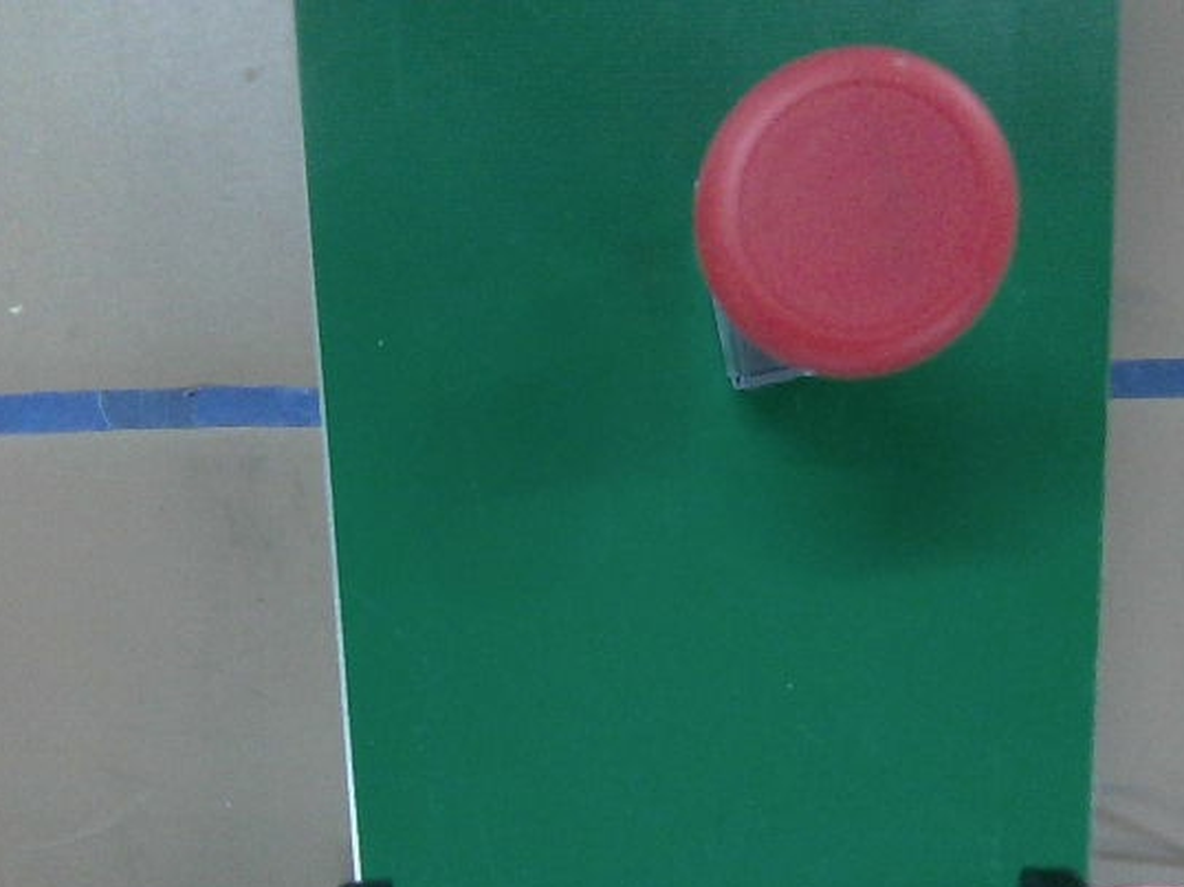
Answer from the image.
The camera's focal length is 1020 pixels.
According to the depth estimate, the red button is 127 millimeters from the camera.
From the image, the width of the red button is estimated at 41 millimeters.
